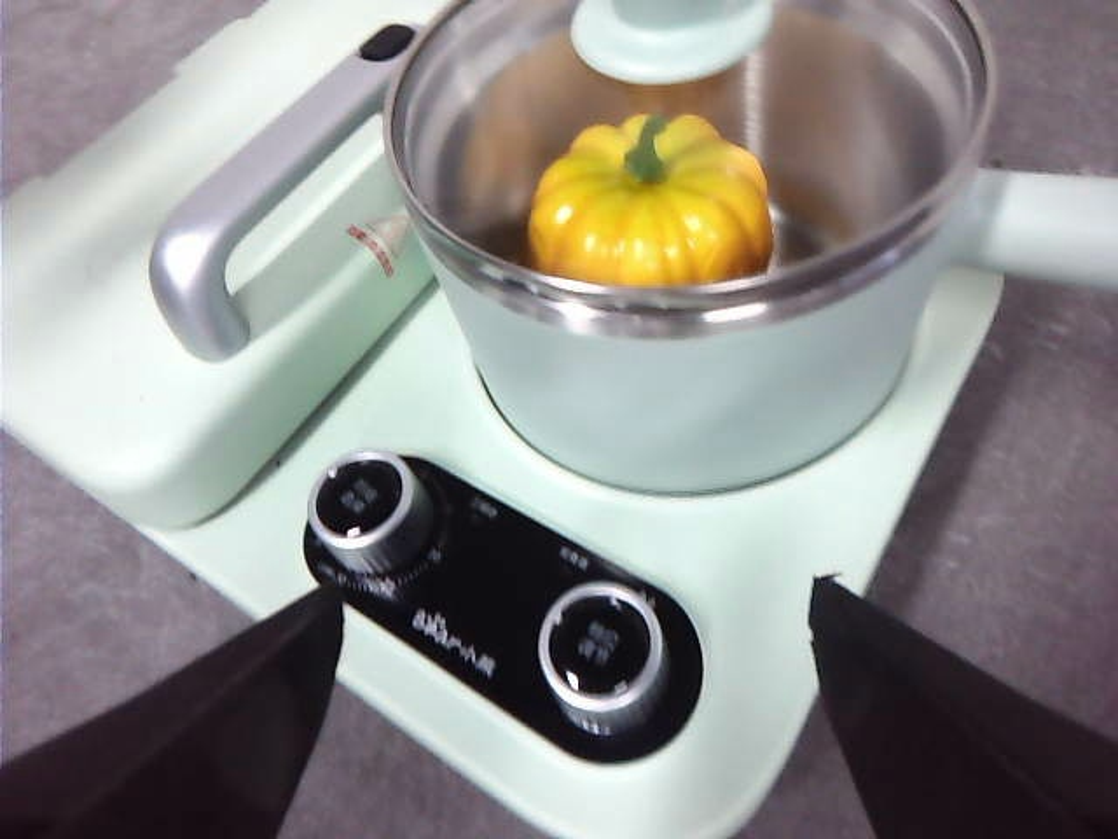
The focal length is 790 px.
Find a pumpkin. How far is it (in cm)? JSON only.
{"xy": [652, 200], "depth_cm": 23.7}
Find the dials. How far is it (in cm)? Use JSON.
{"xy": [573, 603], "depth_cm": 20.8}
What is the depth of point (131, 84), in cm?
52.3
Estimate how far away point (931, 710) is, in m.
0.085
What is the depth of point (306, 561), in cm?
24.6
